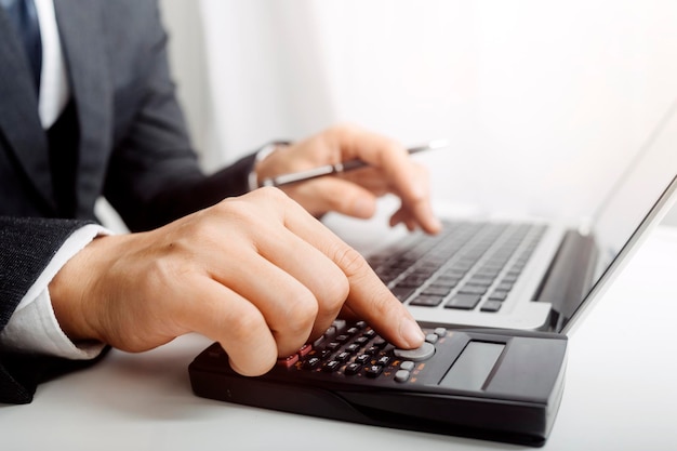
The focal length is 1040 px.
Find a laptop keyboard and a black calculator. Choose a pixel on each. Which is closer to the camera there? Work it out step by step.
Laptop keyboard: at (460, 265), depth ≈ 55.0 cm
Black calculator: at (410, 382), depth ≈ 38.9 cm
Depths: 38.9 < 55.0
Closer to the camera: black calculator
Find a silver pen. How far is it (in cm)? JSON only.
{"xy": [339, 168], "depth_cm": 64.2}
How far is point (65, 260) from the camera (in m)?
0.44
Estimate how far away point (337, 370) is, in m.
0.40
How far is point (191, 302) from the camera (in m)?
0.40
